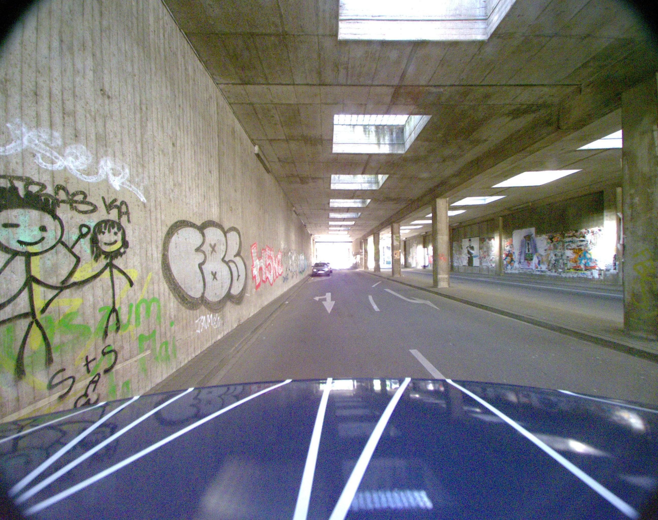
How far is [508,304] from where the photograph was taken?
7.24 metres

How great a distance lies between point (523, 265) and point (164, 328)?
2002 centimetres

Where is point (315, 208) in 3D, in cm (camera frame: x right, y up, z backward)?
(-93, 343, -1457)

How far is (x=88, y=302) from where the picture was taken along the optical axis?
207 centimetres

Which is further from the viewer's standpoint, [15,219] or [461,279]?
[461,279]

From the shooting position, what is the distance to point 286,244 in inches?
473

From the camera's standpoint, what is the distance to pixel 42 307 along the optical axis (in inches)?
67.4

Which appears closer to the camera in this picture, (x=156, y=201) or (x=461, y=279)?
(x=156, y=201)

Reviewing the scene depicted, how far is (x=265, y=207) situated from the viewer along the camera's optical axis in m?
7.92

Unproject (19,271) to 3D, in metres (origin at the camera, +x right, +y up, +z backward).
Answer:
(-2.17, -0.06, -1.61)

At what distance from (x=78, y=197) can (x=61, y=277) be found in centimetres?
70

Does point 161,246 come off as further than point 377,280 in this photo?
No

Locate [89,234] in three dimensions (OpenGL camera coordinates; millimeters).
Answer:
(-2163, 251, -2076)

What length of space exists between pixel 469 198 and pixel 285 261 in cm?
1051

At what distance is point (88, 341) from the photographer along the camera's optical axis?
2043 mm

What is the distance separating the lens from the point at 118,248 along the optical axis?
93.1 inches

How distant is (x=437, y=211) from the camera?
10.5 m

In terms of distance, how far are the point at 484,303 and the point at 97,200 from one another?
9.05 m

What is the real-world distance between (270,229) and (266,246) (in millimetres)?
975

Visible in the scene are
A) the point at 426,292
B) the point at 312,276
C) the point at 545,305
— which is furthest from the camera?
the point at 312,276

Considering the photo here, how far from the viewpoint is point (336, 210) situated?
1533 cm

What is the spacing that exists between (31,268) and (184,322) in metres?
1.92

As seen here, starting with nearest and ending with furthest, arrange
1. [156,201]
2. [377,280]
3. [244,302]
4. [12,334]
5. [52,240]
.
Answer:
[12,334] < [52,240] < [156,201] < [244,302] < [377,280]
